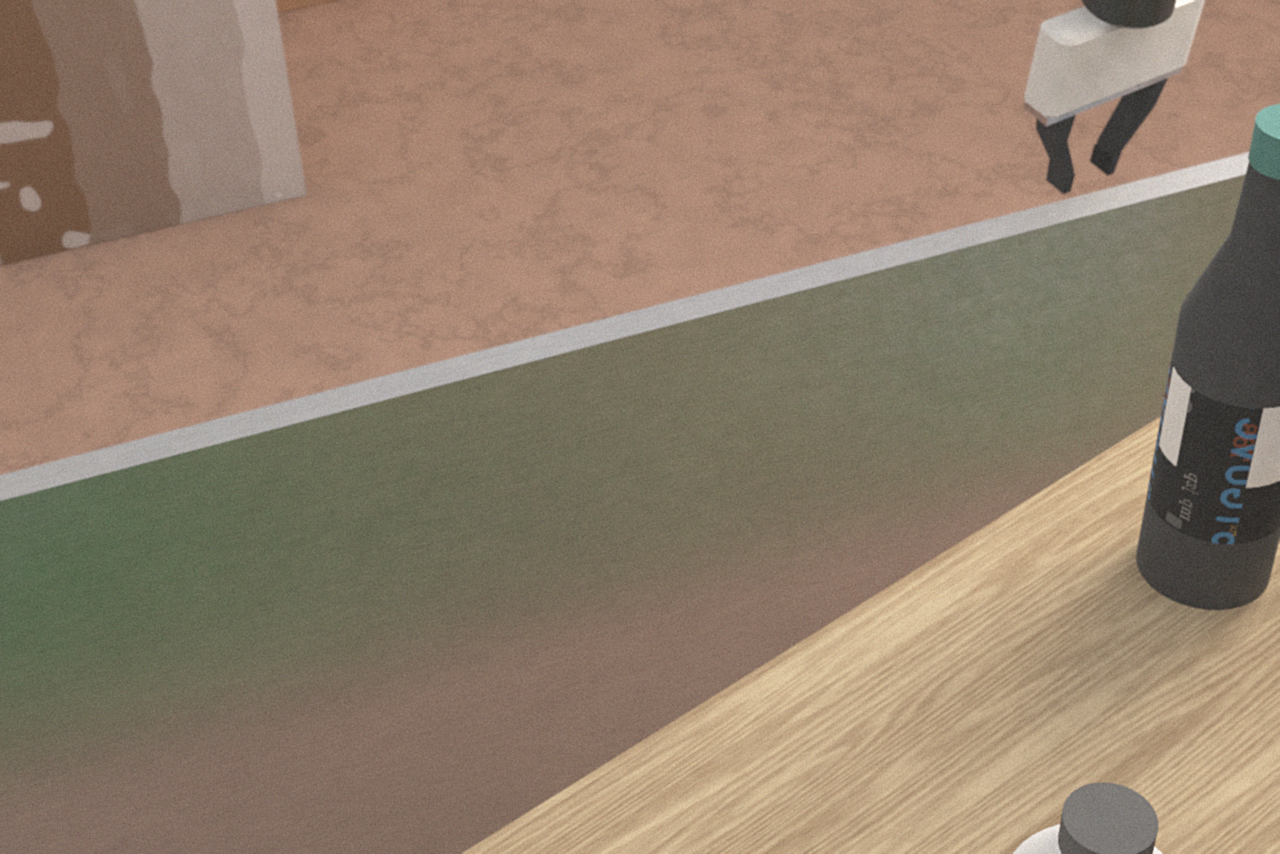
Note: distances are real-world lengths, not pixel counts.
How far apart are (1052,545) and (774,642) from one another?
35.5 cm

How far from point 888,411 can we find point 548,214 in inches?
73.47

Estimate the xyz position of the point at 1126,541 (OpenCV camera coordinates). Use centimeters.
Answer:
(22.7, 5.3, 89.7)

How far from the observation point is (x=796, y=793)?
785mm

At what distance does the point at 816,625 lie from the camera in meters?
1.231

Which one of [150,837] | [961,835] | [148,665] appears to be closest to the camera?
[961,835]

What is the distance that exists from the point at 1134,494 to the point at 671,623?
34.7cm

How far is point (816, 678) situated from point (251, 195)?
7.534 ft

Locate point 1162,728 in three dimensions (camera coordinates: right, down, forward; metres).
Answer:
(0.219, 0.126, 0.807)

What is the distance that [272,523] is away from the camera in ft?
3.323

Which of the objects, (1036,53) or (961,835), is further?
(1036,53)

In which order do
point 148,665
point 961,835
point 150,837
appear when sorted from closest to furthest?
point 961,835 < point 148,665 < point 150,837

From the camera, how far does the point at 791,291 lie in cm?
106.0

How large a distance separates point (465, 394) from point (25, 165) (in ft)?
6.565

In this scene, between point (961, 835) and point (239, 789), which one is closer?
point (961, 835)

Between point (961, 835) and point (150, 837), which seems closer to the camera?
point (961, 835)

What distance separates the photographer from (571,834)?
0.772 meters

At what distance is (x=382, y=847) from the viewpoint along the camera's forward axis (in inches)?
47.08

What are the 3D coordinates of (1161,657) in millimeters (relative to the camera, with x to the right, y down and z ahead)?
(227, 100, 839)

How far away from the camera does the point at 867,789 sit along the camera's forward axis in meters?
0.786

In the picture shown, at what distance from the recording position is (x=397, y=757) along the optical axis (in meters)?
1.154

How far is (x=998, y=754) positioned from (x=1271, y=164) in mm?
261

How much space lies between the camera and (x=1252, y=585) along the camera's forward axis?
0.856 m
